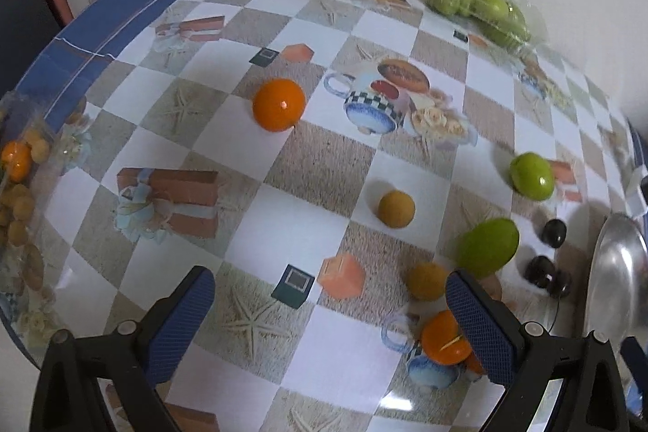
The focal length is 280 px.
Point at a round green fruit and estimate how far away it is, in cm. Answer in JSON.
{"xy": [531, 176], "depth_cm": 18.6}
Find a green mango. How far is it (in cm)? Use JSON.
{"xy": [487, 247], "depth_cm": 15.8}
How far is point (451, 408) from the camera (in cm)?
13.9
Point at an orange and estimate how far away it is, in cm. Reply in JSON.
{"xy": [445, 337], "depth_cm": 13.5}
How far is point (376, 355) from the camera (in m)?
0.154
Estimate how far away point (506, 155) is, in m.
0.226
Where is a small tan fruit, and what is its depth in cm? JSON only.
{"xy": [396, 209], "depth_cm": 17.3}
